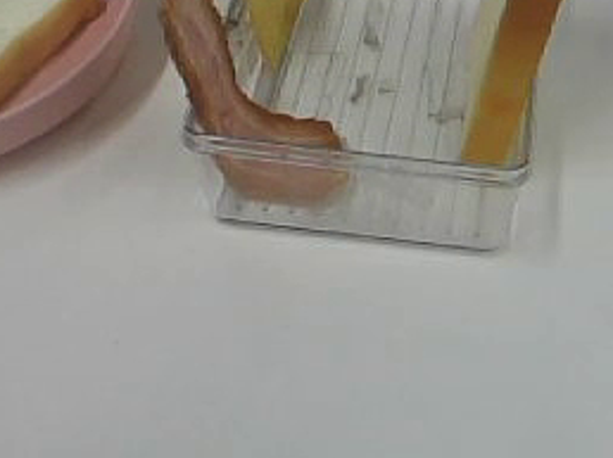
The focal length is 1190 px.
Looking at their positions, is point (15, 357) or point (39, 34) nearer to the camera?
point (15, 357)

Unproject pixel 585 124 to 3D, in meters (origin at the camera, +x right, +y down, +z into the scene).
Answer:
(0.124, -0.047, 0.522)

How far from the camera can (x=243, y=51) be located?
521 mm

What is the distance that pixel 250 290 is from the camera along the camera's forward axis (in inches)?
18.17

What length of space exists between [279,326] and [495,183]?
0.097 metres

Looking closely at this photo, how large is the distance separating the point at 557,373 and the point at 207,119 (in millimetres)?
162

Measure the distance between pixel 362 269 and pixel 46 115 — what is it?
14.6 centimetres

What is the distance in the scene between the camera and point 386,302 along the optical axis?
17.90 inches

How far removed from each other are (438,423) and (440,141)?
14.8 centimetres

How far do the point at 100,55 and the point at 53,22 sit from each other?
44 millimetres

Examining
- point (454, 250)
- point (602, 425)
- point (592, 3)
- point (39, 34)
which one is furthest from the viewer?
point (592, 3)

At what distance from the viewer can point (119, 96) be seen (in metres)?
0.541

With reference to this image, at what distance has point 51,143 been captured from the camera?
20.51 inches

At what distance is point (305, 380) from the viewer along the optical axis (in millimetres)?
430

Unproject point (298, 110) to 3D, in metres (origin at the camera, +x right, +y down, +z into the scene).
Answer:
(-0.003, -0.052, 0.532)

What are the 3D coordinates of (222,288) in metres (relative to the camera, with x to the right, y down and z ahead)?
(-0.032, 0.023, 0.462)

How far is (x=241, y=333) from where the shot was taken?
0.447 meters

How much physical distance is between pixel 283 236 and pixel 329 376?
0.238 feet

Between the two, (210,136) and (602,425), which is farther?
(210,136)

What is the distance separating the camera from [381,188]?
45.4 centimetres

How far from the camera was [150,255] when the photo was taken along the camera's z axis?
0.476 meters

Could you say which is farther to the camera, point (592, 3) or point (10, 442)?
point (592, 3)

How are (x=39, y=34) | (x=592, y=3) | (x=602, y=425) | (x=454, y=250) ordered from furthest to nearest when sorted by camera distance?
1. (x=592, y=3)
2. (x=39, y=34)
3. (x=454, y=250)
4. (x=602, y=425)
